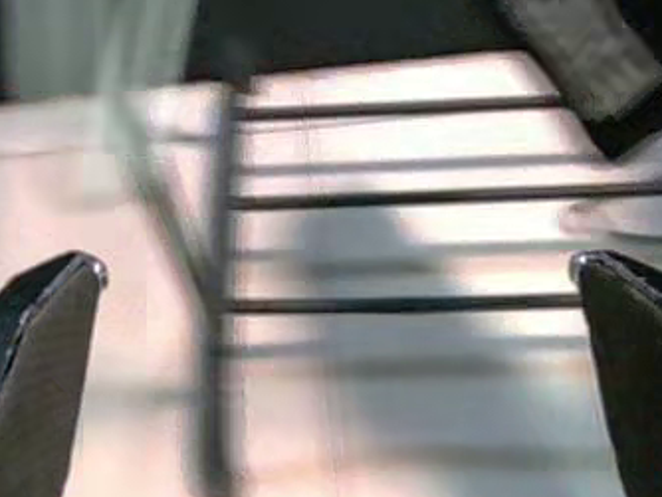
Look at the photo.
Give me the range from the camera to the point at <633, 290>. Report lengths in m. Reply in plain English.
I'd say 0.099 m.

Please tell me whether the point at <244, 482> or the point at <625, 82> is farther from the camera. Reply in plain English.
The point at <244, 482> is the farther one.

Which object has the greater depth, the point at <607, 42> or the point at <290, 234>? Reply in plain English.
The point at <290, 234> sits farther back.

